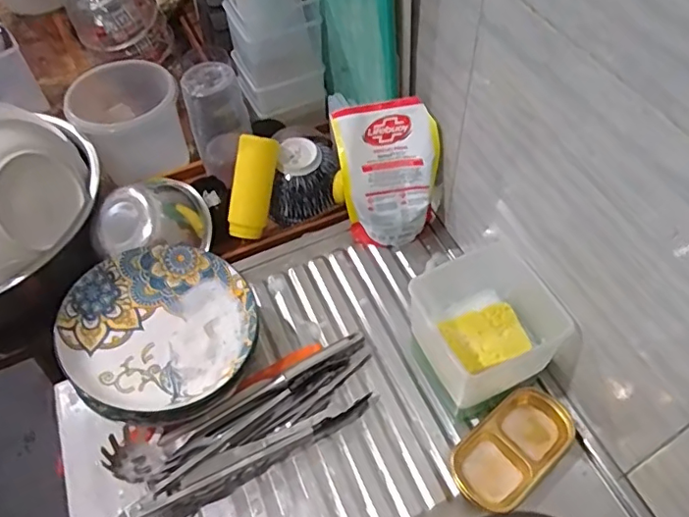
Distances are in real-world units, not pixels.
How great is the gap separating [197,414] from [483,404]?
1.118 feet

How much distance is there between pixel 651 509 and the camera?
0.602 m

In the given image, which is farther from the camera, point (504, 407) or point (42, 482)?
point (42, 482)

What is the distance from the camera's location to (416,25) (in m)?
0.682

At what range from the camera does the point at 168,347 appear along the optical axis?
676mm

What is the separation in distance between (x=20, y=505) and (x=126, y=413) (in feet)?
3.641

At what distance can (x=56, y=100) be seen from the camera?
118.4 cm

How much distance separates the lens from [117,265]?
2.316 feet

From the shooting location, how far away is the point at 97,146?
987mm

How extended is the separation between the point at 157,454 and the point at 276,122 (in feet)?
1.867

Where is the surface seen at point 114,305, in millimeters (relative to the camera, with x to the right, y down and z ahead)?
(-285, 58, 698)

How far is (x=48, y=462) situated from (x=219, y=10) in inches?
47.60

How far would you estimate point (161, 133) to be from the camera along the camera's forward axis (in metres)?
1.005

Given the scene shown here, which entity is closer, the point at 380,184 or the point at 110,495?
the point at 110,495

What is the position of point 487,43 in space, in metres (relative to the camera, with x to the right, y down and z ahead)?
(0.146, -0.220, 0.559)

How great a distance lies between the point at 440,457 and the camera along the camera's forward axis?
672mm

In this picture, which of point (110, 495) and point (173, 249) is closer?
point (110, 495)

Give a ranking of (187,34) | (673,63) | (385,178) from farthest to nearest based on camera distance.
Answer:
(187,34)
(385,178)
(673,63)

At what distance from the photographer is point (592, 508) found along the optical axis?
63.8 cm

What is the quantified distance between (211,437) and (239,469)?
0.168 feet

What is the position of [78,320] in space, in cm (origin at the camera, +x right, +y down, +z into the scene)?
(-31.7, 7.3, 67.0)

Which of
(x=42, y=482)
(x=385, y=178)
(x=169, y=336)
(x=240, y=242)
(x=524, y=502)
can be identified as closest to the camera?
(x=524, y=502)

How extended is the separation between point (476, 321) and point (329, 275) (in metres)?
0.235
